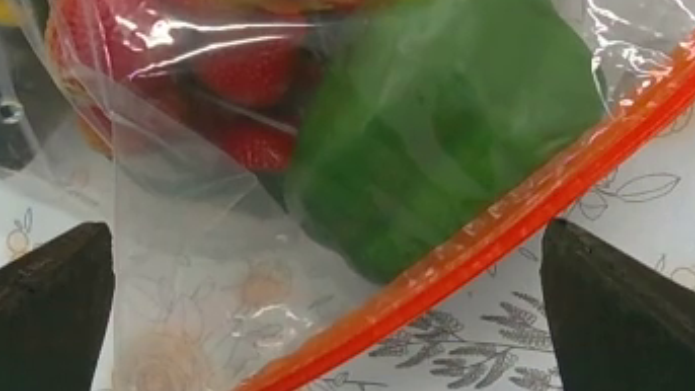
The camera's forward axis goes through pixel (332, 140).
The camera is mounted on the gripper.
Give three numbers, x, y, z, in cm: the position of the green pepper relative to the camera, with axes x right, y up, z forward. (3.0, 1.4, 19.0)
